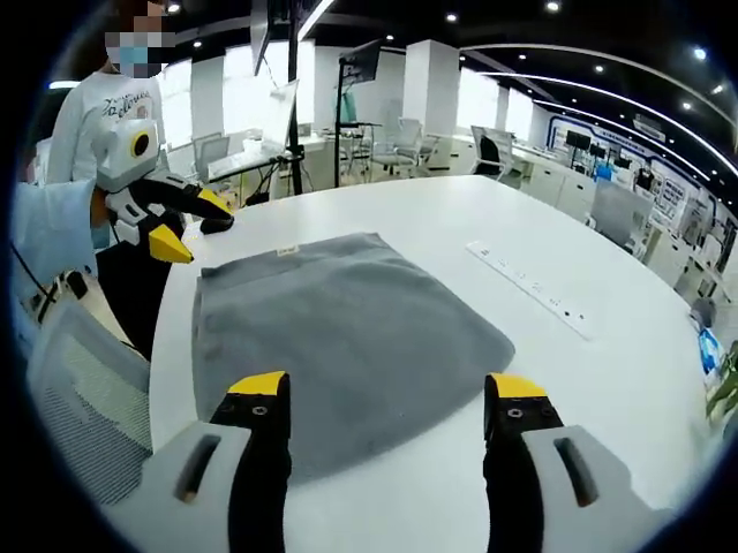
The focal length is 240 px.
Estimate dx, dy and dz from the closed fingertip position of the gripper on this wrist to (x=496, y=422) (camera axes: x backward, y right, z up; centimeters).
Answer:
(5.8, 3.2, -0.1)

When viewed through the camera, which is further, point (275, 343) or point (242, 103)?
point (242, 103)

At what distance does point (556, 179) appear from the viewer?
193.7 centimetres

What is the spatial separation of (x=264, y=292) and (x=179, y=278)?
0.21 metres

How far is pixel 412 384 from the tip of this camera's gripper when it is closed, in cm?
11.6

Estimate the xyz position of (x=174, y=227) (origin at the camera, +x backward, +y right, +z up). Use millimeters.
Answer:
(-555, -651, 135)

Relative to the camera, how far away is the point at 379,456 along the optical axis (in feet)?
0.54

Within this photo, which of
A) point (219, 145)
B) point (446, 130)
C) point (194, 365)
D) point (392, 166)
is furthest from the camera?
point (446, 130)

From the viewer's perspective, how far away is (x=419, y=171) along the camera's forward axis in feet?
12.10

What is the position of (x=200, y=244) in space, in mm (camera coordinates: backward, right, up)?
(-441, -411, 58)

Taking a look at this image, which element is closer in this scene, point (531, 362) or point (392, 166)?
point (531, 362)

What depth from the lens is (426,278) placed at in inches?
13.99

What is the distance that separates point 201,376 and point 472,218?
631mm

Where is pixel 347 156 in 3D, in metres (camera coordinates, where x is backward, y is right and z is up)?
(-2.269, -0.338, 1.161)

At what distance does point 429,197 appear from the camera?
0.69m

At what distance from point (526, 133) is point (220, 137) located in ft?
23.92

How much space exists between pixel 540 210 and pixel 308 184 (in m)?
1.99

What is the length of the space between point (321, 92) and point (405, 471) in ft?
16.02

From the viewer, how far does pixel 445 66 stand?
3.46 meters

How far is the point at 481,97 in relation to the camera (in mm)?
4379

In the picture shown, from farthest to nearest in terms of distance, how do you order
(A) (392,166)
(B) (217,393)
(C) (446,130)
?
1. (C) (446,130)
2. (A) (392,166)
3. (B) (217,393)

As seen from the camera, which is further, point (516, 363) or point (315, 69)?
point (315, 69)

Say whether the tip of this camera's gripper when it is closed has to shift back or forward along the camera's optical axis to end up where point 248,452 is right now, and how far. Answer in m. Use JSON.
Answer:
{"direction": "back", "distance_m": 0.082}

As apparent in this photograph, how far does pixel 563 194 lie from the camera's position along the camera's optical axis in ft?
6.22

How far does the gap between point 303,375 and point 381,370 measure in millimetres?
81

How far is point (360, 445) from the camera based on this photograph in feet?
0.57

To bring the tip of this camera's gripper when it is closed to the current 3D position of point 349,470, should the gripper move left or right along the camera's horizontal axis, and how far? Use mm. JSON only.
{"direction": "left", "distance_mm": 37}
